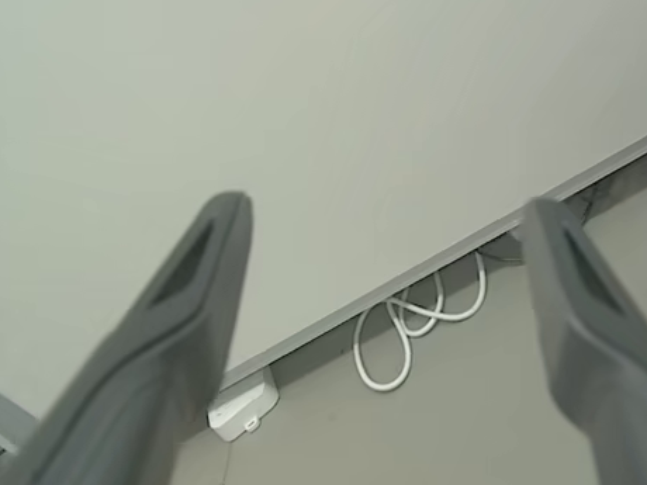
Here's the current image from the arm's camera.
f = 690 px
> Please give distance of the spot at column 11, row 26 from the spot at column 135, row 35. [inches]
Around 4.4 inches, point to point.
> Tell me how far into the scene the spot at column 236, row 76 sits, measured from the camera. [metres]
Depth: 0.676 metres.
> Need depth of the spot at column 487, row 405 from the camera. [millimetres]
Estimated at 720 millimetres.
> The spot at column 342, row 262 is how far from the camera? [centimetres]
Estimated at 80.8 centimetres.
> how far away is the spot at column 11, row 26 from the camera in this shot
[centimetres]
Estimated at 64.9 centimetres.
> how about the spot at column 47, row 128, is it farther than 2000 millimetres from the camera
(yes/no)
No.
